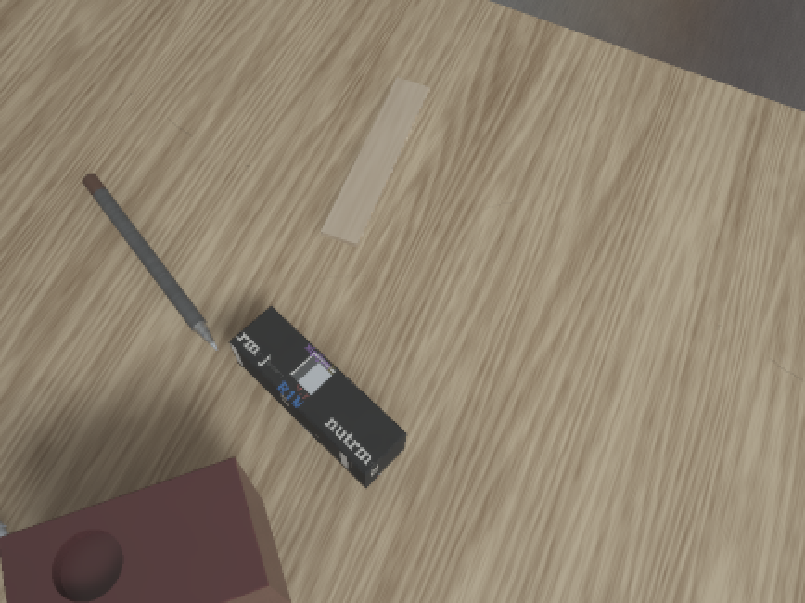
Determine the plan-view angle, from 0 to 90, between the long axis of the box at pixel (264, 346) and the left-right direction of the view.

44°

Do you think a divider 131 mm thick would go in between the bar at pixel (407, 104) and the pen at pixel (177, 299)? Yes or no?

no

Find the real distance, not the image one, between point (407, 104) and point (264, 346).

169 mm

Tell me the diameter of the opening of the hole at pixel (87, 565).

22 mm

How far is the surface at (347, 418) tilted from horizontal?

0°

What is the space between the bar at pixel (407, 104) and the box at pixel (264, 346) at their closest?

55 mm

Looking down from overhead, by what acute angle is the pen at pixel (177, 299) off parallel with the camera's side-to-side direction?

51°

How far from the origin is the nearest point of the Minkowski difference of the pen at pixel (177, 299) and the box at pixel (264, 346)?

10 mm

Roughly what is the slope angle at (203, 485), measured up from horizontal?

0°

